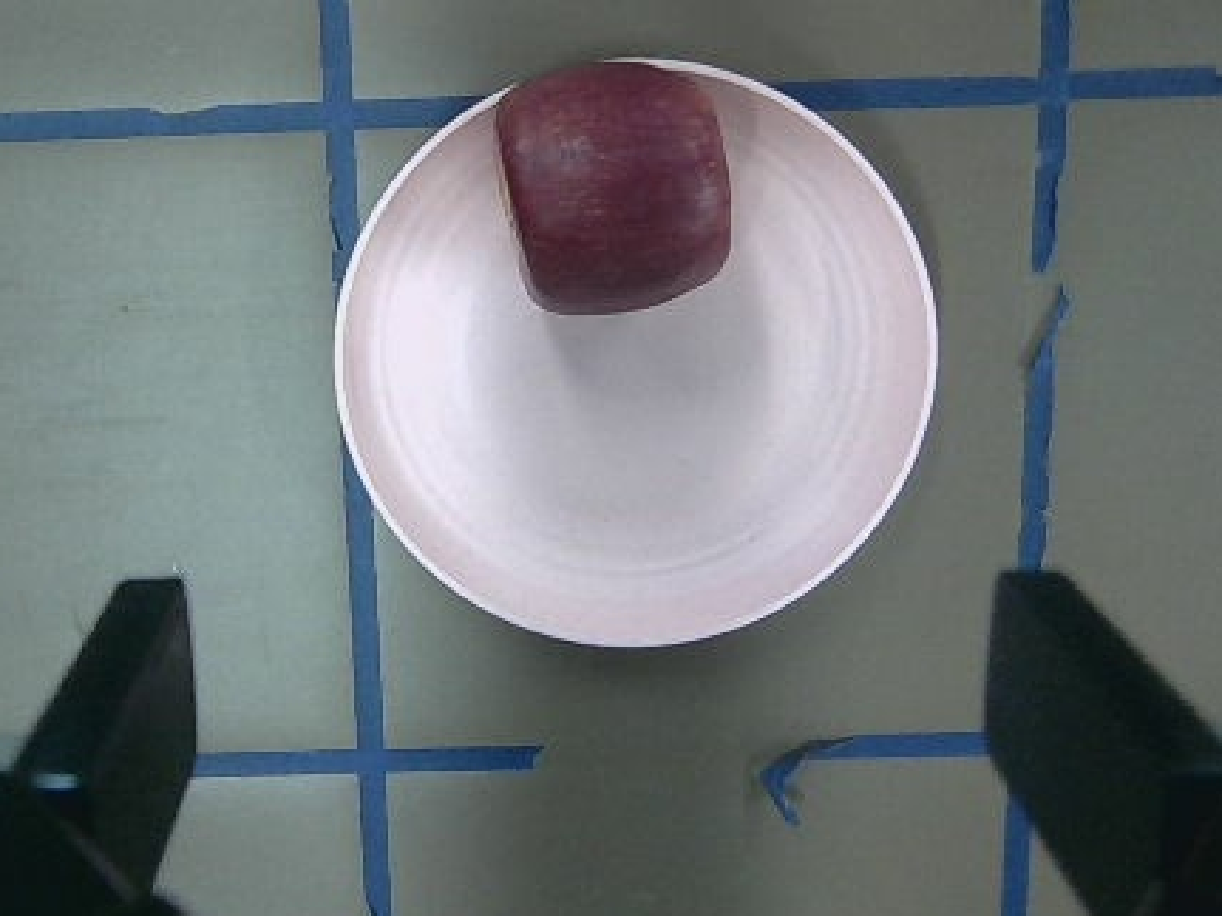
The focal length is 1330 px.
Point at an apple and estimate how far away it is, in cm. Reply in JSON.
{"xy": [616, 180], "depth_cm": 37.3}
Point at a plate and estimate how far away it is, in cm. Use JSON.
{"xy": [647, 477], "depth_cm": 46.6}
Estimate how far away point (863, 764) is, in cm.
48.7
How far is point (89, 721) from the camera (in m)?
0.115
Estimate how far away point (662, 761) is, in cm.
48.8
